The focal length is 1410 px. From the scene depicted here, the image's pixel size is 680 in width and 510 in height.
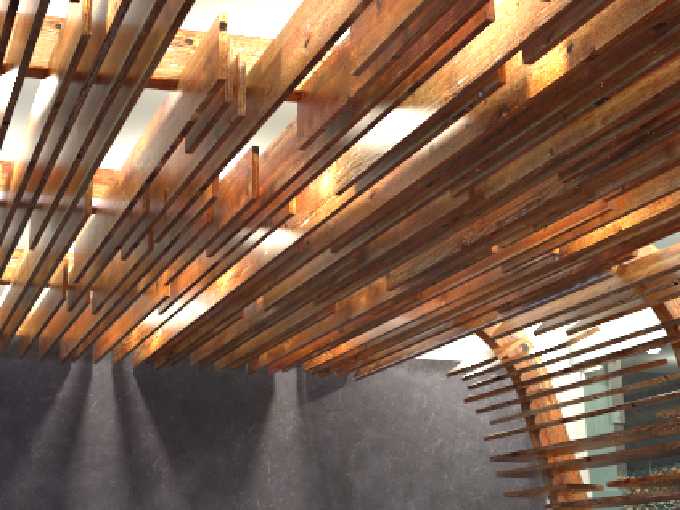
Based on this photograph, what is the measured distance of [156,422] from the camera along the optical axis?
921cm

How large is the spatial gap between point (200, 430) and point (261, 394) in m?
0.48

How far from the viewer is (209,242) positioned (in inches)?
229

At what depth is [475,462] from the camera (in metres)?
9.85

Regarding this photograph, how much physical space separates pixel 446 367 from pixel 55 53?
6130mm

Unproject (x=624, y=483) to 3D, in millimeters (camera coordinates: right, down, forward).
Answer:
(1334, 1069, 7102)

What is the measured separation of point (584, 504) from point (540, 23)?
4.36m

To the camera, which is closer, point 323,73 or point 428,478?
point 323,73

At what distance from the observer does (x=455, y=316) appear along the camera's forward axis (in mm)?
7409

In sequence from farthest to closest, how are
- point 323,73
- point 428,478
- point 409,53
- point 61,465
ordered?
1. point 428,478
2. point 61,465
3. point 323,73
4. point 409,53

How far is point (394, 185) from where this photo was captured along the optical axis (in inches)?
202

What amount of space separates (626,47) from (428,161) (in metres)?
1.18

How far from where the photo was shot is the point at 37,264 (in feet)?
20.4

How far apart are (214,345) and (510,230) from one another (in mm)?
3235

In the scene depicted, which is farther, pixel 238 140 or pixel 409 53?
pixel 238 140

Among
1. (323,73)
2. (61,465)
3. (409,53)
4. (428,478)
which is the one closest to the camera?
(409,53)

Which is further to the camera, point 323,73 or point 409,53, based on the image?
point 323,73

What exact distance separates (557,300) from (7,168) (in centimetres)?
291

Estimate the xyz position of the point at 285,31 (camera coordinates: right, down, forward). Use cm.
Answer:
(-16, -65, 407)

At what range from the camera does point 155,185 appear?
552 centimetres

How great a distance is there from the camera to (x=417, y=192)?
513cm

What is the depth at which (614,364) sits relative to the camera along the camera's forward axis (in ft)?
31.9

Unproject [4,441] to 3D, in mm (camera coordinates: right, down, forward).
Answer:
(-2115, 1177, 8863)
